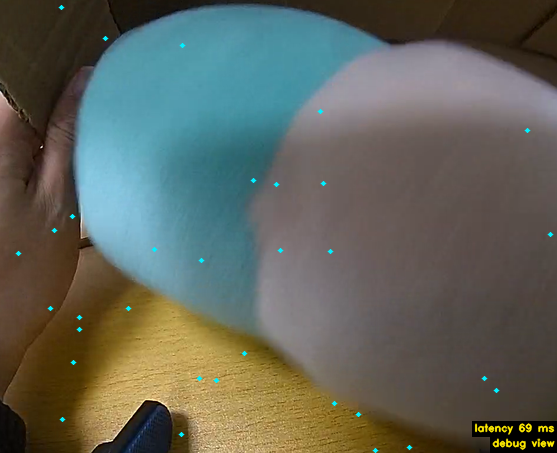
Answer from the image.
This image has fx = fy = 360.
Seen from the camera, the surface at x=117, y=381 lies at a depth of 4.5 inches.
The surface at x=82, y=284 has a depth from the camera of 5.6 inches.
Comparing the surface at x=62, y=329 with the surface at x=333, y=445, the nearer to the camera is the surface at x=333, y=445.
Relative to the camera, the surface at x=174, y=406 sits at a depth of 4.2 inches.
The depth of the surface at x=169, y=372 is 4.5 inches.
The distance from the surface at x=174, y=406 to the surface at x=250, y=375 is 1.1 inches.
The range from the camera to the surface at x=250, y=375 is 4.4 inches.
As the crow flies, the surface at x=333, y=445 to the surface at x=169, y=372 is 2.4 inches.
